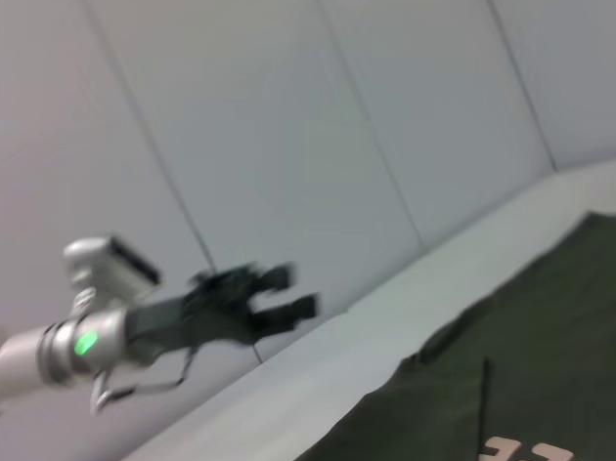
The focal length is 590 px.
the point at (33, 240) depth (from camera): 32.9 in
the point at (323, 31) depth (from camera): 42.3 in
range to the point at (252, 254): 38.2 in
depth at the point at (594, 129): 46.2 in
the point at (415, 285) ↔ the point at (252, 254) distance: 10.5 in
